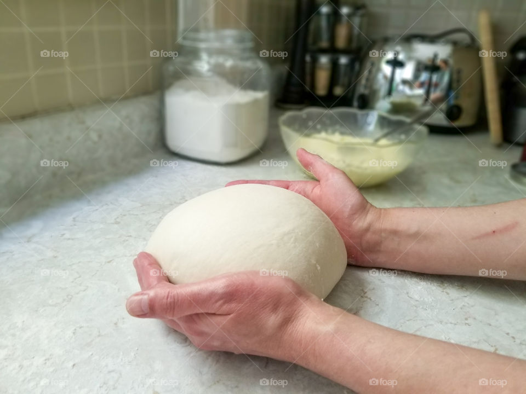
Identify the one closer to the camera: the ball of dough or the spot at pixel 184,120. Reply in plain English. -> The ball of dough is nearer.
What margin of depth does the rolling pin seen at 490,77 have over the glass jar seen at 215,97? A rough figure will do. Reply in plain English. -> By about 195 millimetres.
which one is more distant the spot at pixel 320,99 or the glass bowl
Reply in plain English. -> The farther one is the spot at pixel 320,99.
